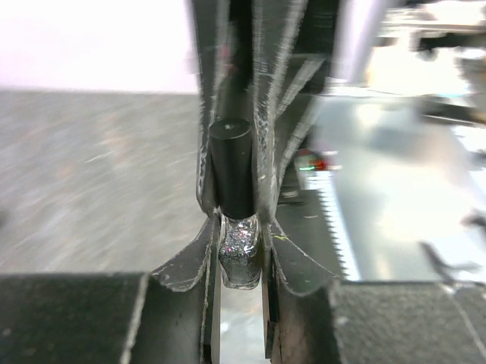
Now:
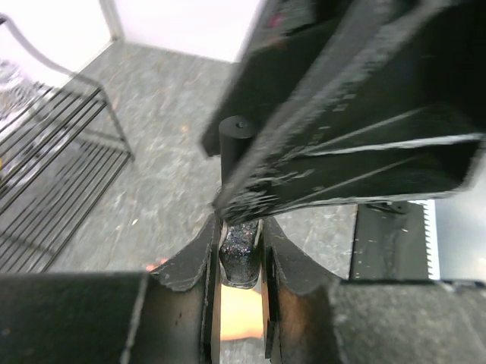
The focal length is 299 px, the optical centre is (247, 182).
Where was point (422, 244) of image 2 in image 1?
[327, 225]
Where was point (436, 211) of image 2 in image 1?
[331, 191]
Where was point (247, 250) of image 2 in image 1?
moved
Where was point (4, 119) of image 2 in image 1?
out of view
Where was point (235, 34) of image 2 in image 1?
[102, 62]
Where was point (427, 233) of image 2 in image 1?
[329, 213]
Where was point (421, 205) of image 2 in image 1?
[319, 189]
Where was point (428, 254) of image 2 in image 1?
[334, 232]
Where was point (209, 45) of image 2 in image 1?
[76, 77]
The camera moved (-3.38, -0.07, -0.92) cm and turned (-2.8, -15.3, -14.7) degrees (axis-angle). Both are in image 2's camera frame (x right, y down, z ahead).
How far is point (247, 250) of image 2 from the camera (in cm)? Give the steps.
Same point in image 1: it moved, so can't triangulate
Depth ≈ 11.1 cm
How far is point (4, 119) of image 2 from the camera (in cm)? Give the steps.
Same point in image 1: out of view, so can't triangulate
Depth ≈ 40.7 cm
